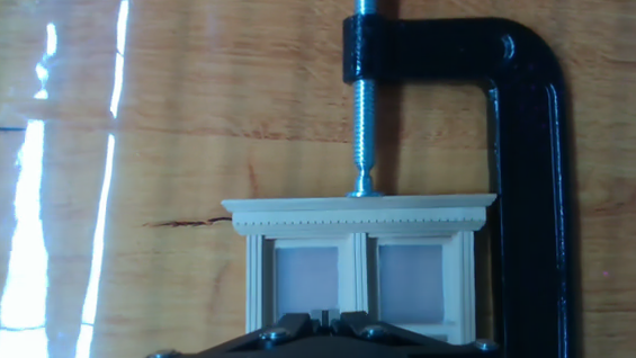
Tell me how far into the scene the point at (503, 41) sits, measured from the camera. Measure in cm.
30.7 cm

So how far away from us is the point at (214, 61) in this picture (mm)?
331 mm

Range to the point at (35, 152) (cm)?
33.5 cm

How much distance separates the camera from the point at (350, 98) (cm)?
32.5 cm

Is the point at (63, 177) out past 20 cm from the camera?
Yes

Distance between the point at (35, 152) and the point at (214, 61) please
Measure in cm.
12.9 cm

